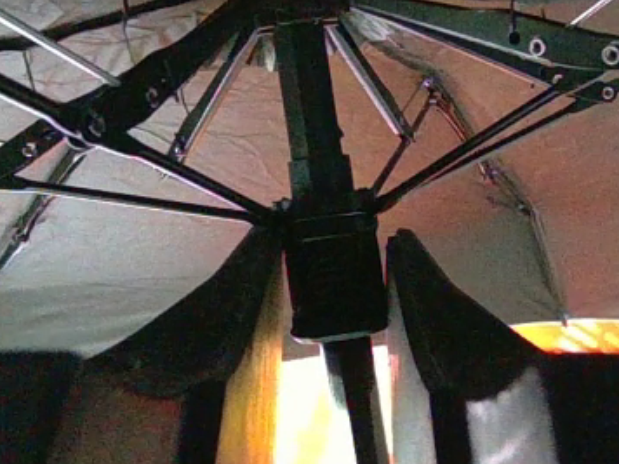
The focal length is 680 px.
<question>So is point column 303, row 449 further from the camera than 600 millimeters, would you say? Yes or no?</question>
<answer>yes</answer>
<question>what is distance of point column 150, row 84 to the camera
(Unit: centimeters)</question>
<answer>13.8 centimeters</answer>
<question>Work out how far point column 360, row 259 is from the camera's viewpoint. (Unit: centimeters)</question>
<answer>13.6 centimeters</answer>
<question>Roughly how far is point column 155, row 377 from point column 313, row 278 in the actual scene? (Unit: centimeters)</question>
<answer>6.9 centimeters</answer>
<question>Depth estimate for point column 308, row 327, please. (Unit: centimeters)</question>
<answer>13.7 centimeters</answer>
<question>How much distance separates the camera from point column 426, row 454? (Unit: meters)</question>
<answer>0.072 meters</answer>
